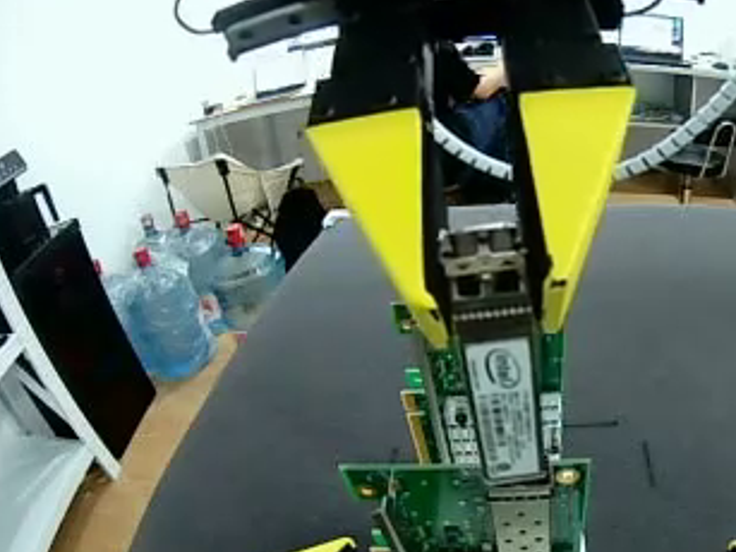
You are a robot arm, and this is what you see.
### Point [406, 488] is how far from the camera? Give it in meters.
Approx. 0.129 meters

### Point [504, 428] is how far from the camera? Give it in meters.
Approx. 0.105 meters

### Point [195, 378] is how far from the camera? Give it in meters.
Approx. 1.797 meters

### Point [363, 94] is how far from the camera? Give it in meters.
Approx. 0.132 meters

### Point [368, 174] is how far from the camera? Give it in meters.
Approx. 0.123 meters

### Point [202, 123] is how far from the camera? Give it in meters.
Approx. 2.533 meters

